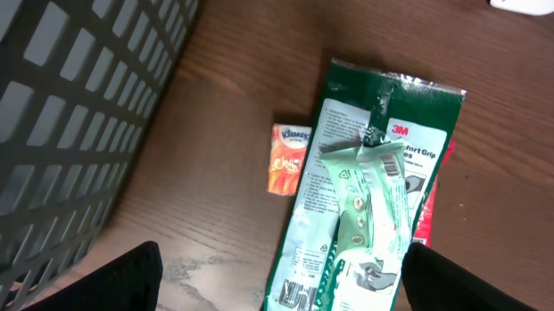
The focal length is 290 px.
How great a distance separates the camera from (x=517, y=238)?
1.159 feet

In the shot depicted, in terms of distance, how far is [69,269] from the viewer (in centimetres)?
25.2

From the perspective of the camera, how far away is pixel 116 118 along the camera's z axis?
215 mm

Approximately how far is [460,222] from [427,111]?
0.516ft

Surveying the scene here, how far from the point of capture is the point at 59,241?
209 millimetres

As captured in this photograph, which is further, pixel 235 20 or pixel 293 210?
pixel 235 20

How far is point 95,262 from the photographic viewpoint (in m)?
0.318

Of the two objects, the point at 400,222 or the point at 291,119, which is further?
the point at 291,119

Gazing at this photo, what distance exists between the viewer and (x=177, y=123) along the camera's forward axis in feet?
1.085

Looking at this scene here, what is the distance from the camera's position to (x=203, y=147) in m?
0.331

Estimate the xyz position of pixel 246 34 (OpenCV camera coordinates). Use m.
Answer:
(-0.036, -0.143, 0.341)

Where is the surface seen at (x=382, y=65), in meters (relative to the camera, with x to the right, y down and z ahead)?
(0.128, -0.110, 0.352)

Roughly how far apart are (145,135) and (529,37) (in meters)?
0.494

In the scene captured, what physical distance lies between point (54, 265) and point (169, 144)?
15.3 cm

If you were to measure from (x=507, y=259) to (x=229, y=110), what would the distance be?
385 millimetres

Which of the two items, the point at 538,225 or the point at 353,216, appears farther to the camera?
the point at 538,225

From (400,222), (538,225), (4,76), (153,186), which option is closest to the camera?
(4,76)

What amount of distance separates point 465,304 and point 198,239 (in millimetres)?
298

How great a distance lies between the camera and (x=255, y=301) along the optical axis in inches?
12.90

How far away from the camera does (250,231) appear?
0.331 m

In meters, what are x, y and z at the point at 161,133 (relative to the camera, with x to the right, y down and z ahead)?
(-0.130, -0.025, 0.329)

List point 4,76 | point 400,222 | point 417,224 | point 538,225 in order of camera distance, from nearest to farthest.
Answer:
point 4,76 → point 400,222 → point 417,224 → point 538,225

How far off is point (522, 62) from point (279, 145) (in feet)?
1.104
